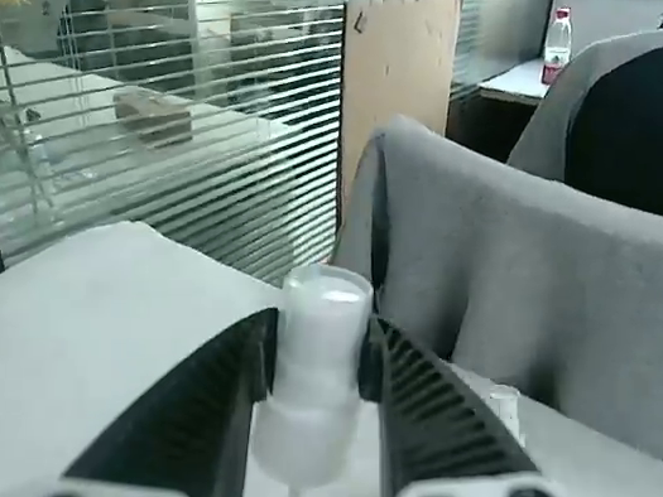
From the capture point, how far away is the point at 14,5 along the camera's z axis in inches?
25.74

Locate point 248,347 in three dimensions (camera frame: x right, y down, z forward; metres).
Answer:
(-0.017, 0.021, 0.119)

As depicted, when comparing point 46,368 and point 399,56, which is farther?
point 399,56

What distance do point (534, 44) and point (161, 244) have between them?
57.72 inches

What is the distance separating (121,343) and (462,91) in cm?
116.4

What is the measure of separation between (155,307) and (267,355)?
19.68 inches

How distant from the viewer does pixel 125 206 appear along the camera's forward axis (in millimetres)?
854

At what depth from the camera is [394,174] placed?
523 mm

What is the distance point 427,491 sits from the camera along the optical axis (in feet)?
0.252

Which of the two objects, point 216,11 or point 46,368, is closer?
point 46,368

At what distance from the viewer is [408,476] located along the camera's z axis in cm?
8.3

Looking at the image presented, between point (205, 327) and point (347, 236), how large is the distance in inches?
6.73

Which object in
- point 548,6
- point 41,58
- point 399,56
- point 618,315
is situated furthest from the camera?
point 548,6

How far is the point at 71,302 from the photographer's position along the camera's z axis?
1.975 feet

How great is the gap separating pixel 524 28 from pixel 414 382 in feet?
5.756

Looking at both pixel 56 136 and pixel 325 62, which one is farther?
pixel 325 62

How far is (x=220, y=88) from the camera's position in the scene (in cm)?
92.3

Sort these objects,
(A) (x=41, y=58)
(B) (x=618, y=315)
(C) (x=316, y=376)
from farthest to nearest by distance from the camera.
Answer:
(A) (x=41, y=58) → (B) (x=618, y=315) → (C) (x=316, y=376)

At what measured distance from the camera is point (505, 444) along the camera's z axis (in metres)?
0.090

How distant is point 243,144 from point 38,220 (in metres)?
0.362

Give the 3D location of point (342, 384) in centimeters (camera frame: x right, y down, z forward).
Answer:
(0.3, 3.2, 13.5)

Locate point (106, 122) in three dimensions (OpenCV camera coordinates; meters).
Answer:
(-0.310, -0.174, 0.791)

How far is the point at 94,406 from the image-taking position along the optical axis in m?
0.478
